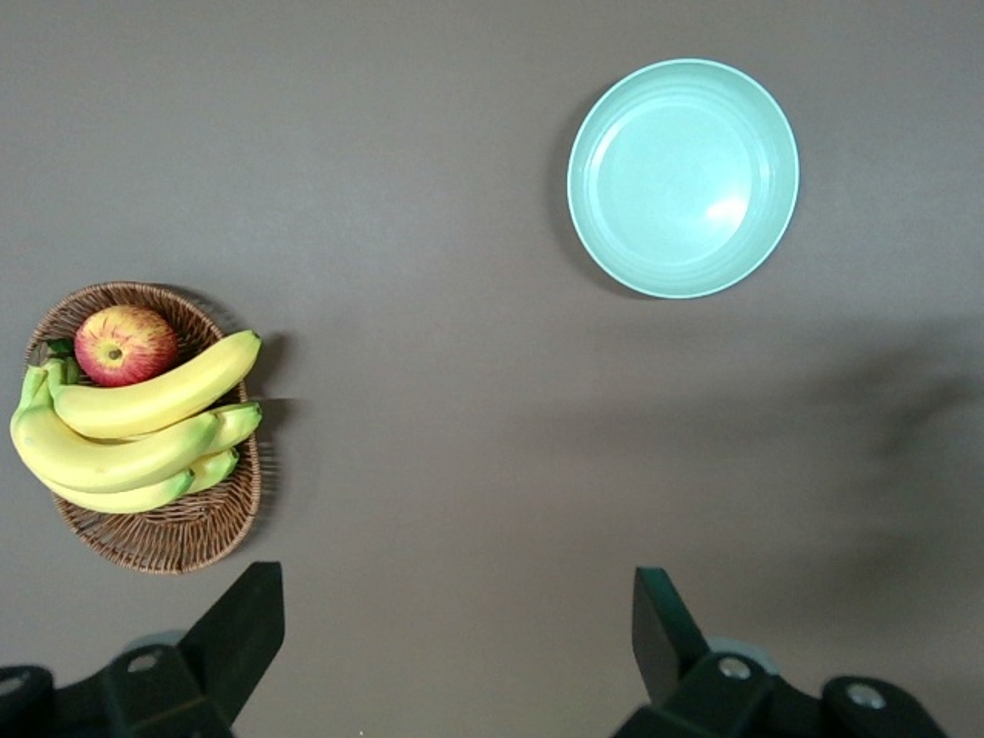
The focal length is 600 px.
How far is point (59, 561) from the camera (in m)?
0.60
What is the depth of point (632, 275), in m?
0.53
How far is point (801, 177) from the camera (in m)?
0.53
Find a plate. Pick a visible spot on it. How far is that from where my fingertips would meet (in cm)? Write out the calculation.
Where the fingertips would meet: at (459, 600), depth ≈ 16.4 cm
Plate: at (684, 160), depth ≈ 52.4 cm
Forward = object depth - fingertip depth = 52.4 - 16.4 = 36.0 cm
Right of the fingertips ≈ 17.6 cm
Down from the fingertips ≈ -25.2 cm
Total distance = sqrt(forward^2 + right^2 + down^2) = sqrt(36.0^2 + 17.6^2 + (-25.2)^2) = 47.3 cm
